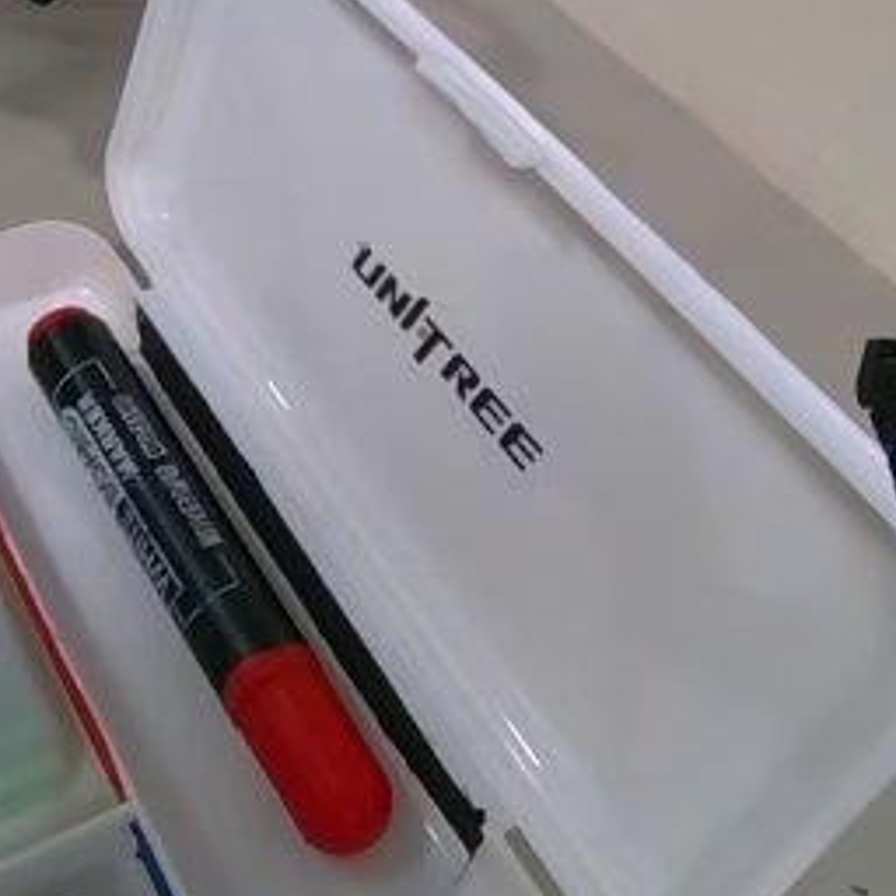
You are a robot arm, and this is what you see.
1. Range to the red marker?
23.5 centimetres.
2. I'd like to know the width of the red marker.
1.7 centimetres.
